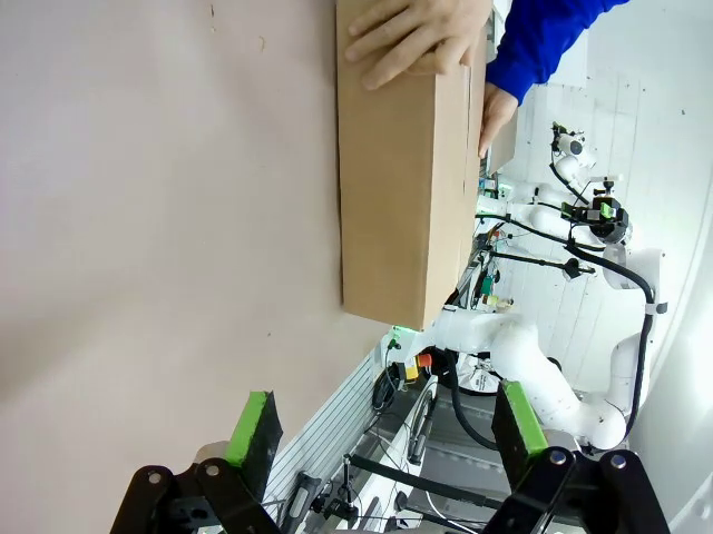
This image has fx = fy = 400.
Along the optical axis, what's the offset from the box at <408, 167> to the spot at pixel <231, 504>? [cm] Approximately -28.6 cm
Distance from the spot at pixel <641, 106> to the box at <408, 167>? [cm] Approximately 271.0 cm
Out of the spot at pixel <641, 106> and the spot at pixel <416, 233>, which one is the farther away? The spot at pixel <641, 106>
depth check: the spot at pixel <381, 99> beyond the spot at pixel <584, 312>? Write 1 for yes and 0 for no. 0
